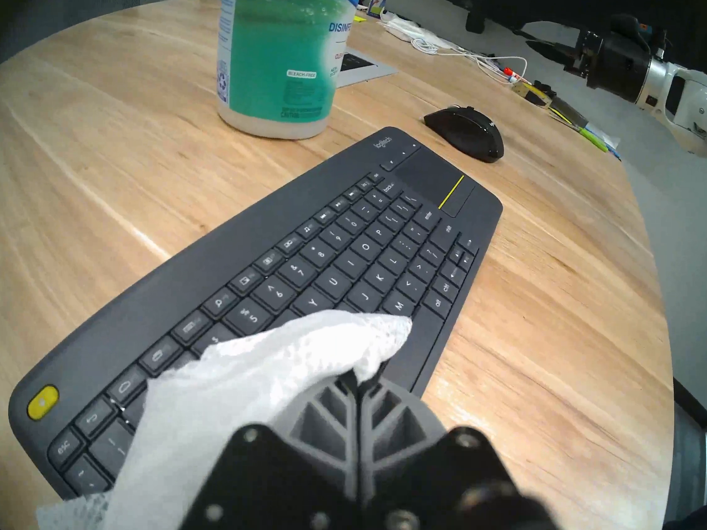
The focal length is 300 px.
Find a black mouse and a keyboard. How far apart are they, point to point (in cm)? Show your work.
Black mouse: at (465, 128), depth ≈ 33.9 cm
Keyboard: at (385, 230), depth ≈ 19.8 cm
Gap in the image plane ≈ 18.8 cm
Depth gap = 33.9 - 19.8 = 14.1 cm
Total distance = √(gap in the image plane² + depth gap²) = √(18.8² + 14.1²) = 23.5 cm
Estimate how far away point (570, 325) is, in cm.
22.8
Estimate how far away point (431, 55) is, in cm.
67.4
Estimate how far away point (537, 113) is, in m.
0.646
